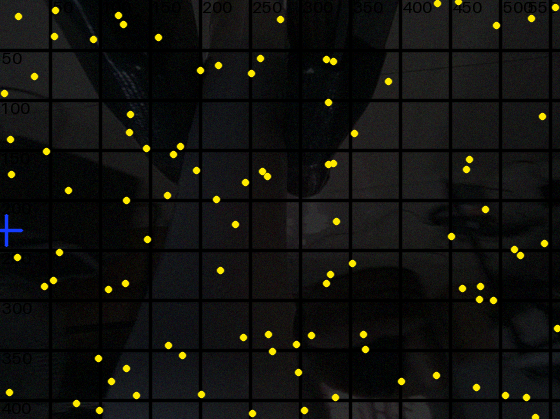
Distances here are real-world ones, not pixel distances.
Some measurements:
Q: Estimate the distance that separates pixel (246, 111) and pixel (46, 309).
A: approx. 101.5 centimeters
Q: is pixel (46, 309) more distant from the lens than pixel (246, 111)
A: yes
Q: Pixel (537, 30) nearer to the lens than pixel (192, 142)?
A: no
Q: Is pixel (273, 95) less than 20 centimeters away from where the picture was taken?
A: yes
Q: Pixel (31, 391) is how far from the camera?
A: approx. 81.6 centimeters
